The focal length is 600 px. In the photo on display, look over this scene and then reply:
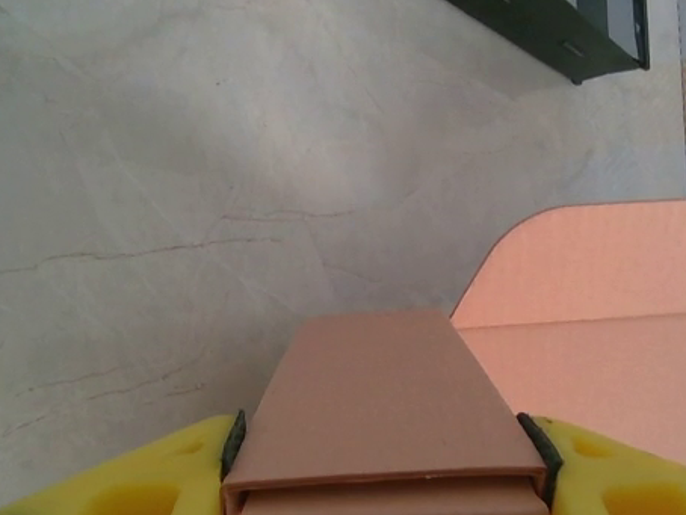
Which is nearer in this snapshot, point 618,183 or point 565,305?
point 565,305

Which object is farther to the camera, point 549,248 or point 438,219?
point 438,219

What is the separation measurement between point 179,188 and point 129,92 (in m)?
0.026

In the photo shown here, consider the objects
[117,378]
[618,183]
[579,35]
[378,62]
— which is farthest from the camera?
[618,183]

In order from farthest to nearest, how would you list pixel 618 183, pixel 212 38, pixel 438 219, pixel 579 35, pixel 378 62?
pixel 618 183, pixel 579 35, pixel 438 219, pixel 378 62, pixel 212 38

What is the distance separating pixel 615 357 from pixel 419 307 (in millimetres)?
76

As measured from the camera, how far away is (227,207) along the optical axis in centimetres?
16.5

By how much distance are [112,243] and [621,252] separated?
0.136 meters

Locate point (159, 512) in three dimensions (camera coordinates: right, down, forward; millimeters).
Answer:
(-21, 29, 70)

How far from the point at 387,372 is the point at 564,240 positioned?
0.082 metres

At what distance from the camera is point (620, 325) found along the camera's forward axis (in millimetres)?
170

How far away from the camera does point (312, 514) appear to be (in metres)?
0.070

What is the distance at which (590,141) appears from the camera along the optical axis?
1.180 ft

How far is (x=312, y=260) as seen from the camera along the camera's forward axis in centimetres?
18.7

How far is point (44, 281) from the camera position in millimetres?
131

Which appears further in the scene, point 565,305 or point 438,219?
point 438,219

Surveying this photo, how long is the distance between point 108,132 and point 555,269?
0.123m

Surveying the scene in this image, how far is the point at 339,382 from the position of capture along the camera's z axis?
104 millimetres

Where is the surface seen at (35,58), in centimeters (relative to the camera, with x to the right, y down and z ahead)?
(-6.6, -4.3, 13.0)

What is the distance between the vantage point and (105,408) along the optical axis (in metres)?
0.140

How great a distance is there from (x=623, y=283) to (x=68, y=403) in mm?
147

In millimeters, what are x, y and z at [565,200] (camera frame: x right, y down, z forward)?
(127, -33, 330)

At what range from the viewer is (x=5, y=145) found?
0.126 metres
